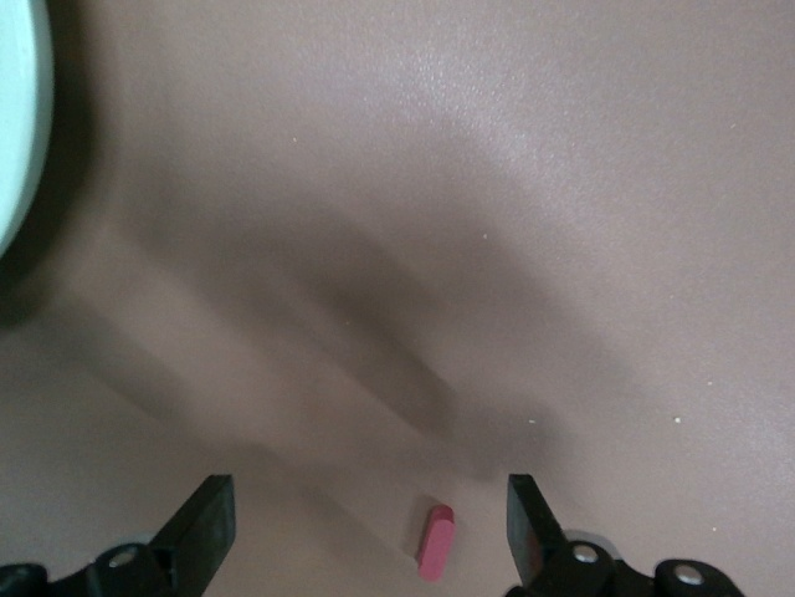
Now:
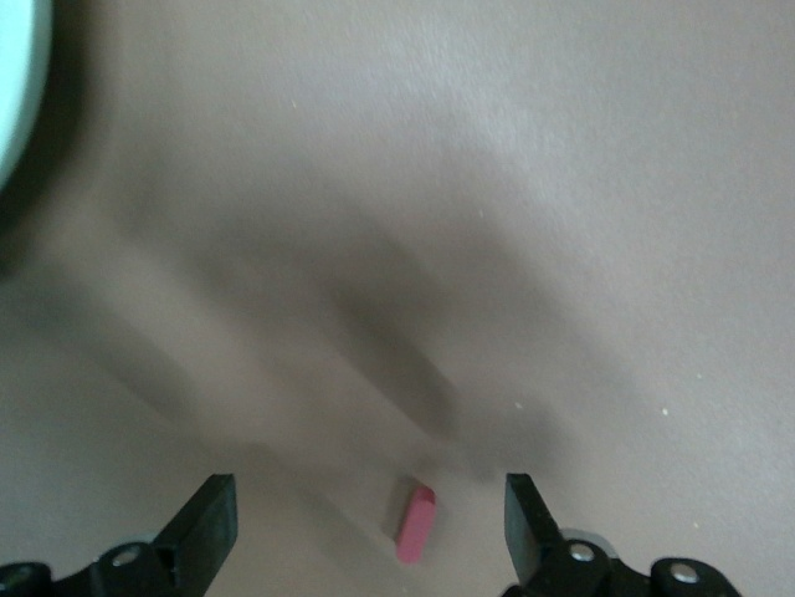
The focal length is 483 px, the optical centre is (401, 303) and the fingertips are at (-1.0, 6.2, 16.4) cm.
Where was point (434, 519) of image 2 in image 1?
[453, 536]
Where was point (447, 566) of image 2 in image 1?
[469, 581]
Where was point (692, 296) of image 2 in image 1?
[699, 305]
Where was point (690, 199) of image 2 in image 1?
[691, 211]
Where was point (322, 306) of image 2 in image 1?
[320, 315]
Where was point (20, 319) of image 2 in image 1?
[35, 347]
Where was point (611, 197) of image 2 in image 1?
[613, 212]
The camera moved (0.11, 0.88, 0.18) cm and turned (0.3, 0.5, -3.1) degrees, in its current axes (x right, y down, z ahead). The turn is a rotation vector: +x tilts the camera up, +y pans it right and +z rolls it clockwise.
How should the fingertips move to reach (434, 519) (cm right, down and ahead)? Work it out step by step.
Same point in image 1: (453, 536)
Lens distortion: small
Without the rotation = (453, 536) rotated by (-0.3, -0.5, 3.1) degrees = (436, 541)
Parallax in y = 541 - 519 = 22 px
Pixels from centre = 541 - 303 = 238 px
Depth = (focal length × move down - pixels from centre × move ahead) / parallax = (483 × 0.88 - 238 × 0.18) / 22 = (425.04 - 42.84) / 22 = 382.2 / 22 = 17.4 cm
Right of the camera = (x - centre x) × depth / focal length = (434 - 401) × 17.4 / 483 = 1.2 cm
Down from the camera = (y - centre y) × depth / focal length = (519 - 303) × 17.4 / 483 = 7.8 cm
Offset = (right, down, depth) - fingertips = (1.2, 7.8, 17.4) - (-1.0, 6.2, 16.4) = (2.2, 1.6, 1.0) cm
Is that point where the fingertips would close? maybe
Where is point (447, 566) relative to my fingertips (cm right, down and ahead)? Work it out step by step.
Same point in image 1: (469, 581)
Lens distortion: small
Without the rotation = (469, 581) rotated by (-0.3, -0.5, 3.1) degrees = (450, 587)
Parallax in y = 587 - 566 = 21 px
Pixels from centre = 587 - 303 = 284 px
Depth = (focal length × move down - pixels from centre × move ahead) / parallax = (483 × 0.88 - 284 × 0.18) / 21 = (425.04 - 51.12) / 21 = 373.92 / 21 = 17.8 cm
Right of the camera = (x - centre x) × depth / focal length = (447 - 401) × 17.8 / 483 = 1.7 cm
Down from the camera = (y - centre y) × depth / focal length = (566 - 303) × 17.8 / 483 = 9.7 cm
Offset = (right, down, depth) - fingertips = (1.7, 9.7, 17.8) - (-1.0, 6.2, 16.4) = (2.7, 3.5, 1.4) cm
Is that point where the fingertips would close? no
